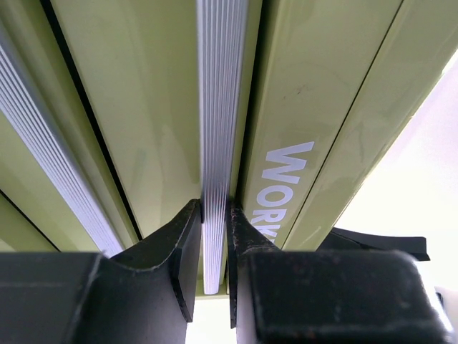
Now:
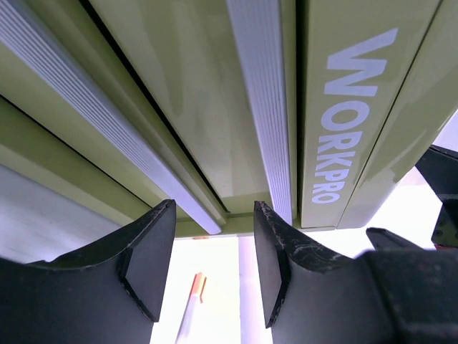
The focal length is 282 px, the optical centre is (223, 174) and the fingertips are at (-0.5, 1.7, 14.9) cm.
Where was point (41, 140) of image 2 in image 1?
out of view
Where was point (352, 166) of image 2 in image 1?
[277, 237]
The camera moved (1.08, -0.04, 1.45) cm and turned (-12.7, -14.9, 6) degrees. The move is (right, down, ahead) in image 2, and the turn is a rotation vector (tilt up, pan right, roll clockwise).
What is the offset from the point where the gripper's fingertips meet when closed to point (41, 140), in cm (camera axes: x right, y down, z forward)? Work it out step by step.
In image 1: out of view, so can't triangulate
Depth by eye ≈ 14.2 cm
Right of the camera = (x − centre x) × depth ÷ focal length = (41 − 223) × 14.2 ÷ 282 = -9.2 cm
Down from the camera = (y − centre y) × depth ÷ focal length = (140 − 174) × 14.2 ÷ 282 = -1.7 cm
From the fingertips = (right, down, depth) − fingertips = (-9.2, -1.7, 14.2) − (-0.5, 1.7, 14.9) = (-8.7, -3.4, -0.7) cm
Would the fingertips close on that exact spot? no
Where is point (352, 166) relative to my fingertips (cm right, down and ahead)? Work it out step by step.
In image 1: (277, 237)
Lens distortion: small
With the camera's turn undone = (277, 237) rotated by (12.7, 14.9, -6) degrees = (360, 166)
Parallax in x = 360 − 352 = 8 px, too small to triangulate
Depth by eye ≈ 14.0 cm
Right of the camera = (x − centre x) × depth ÷ focal length = (352 − 223) × 14.0 ÷ 282 = 6.4 cm
Down from the camera = (y − centre y) × depth ÷ focal length = (166 − 174) × 14.0 ÷ 282 = -0.4 cm
From the fingertips = (right, down, depth) − fingertips = (6.4, -0.4, 14.0) − (-0.5, 1.7, 14.9) = (6.9, -2.1, -0.9) cm
Would the fingertips close on that exact spot? no
